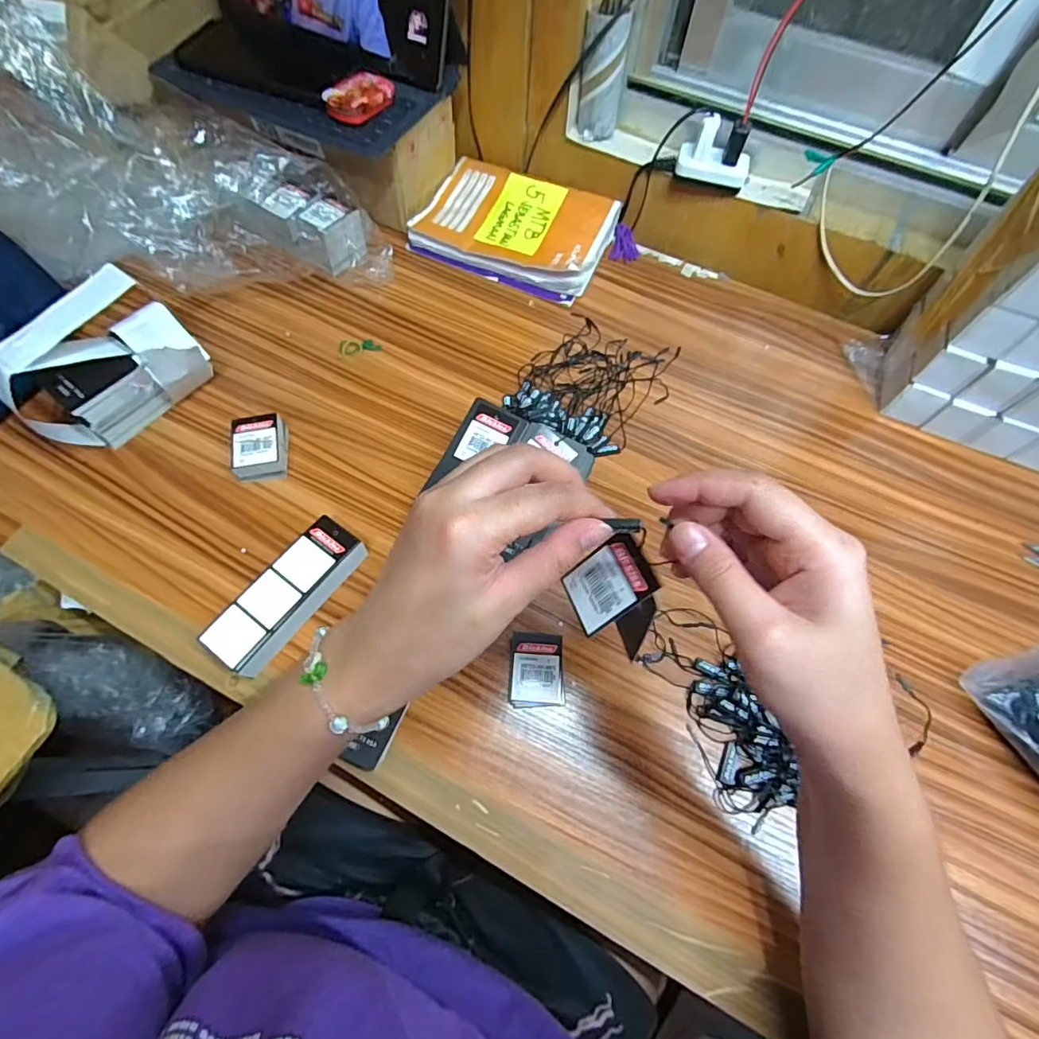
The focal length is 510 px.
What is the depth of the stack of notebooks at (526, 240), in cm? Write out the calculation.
Endpoints: (431, 200), (602, 256)
Real size: about 20.4 cm
Size in the image = sqrt((602 - 431)^2 + (256 - 200)^2) = 180 px
Distance = focal length * real size / size in the image = 510 * 20.4 / 180 = 57.8 cm
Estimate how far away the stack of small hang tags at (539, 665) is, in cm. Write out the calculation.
Endpoints: (535, 633), (535, 707)
Real size: about 5.5 cm
Size in the image = 707 - 633 = 74 px
Distance = focal length * real size / size in the image = 510 * 5.5 / 74 = 37.9 cm
